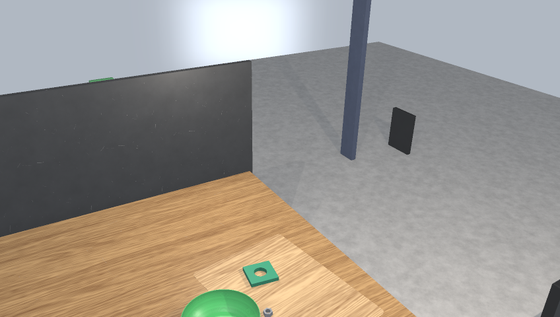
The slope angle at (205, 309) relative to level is 42 deg.
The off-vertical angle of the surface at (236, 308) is 51 deg.
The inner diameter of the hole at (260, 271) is 34 mm.
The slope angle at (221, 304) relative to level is 43 deg.
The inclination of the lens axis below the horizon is 27 deg.
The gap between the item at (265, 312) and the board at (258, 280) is 88 mm.
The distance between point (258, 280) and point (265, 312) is 109 mm.
